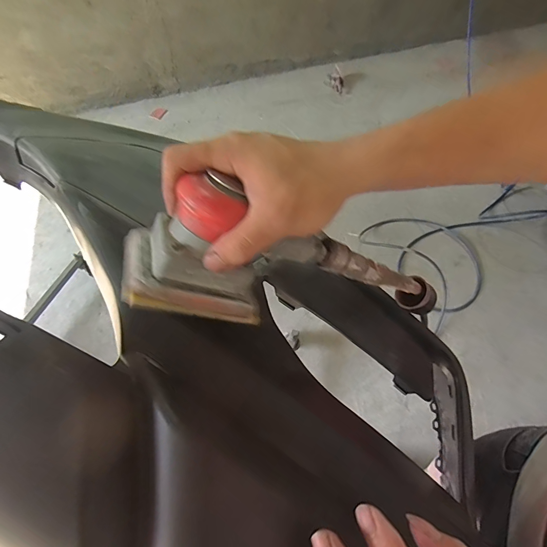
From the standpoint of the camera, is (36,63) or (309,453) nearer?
(309,453)

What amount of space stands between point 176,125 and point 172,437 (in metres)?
2.240

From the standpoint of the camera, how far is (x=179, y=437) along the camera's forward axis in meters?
0.200

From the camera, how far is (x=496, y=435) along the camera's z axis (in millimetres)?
620

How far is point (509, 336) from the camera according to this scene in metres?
1.390

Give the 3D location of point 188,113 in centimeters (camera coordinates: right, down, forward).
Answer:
(-51.5, -96.6, 218.7)

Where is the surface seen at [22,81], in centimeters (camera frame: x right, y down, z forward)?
(-144.5, -110.8, 209.2)

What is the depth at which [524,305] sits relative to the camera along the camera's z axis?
1457mm

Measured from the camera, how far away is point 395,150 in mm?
241

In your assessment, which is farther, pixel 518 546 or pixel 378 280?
pixel 518 546

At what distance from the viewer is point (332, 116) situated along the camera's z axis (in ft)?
6.902

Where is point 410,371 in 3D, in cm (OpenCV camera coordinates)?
(16.8, 12.0, 44.4)

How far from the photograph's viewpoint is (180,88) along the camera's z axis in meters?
2.321

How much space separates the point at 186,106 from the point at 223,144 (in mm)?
2239

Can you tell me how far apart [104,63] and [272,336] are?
2.439 m

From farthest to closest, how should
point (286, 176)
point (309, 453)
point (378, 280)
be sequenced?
point (378, 280) → point (309, 453) → point (286, 176)

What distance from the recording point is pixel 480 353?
53.15 inches

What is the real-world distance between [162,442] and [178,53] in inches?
96.52

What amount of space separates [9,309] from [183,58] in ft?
5.511

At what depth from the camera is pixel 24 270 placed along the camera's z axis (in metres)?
1.607

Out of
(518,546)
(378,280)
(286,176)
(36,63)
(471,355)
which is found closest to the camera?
(286,176)

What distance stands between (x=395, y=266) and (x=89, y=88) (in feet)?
6.886

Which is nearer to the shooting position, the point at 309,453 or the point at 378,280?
the point at 309,453
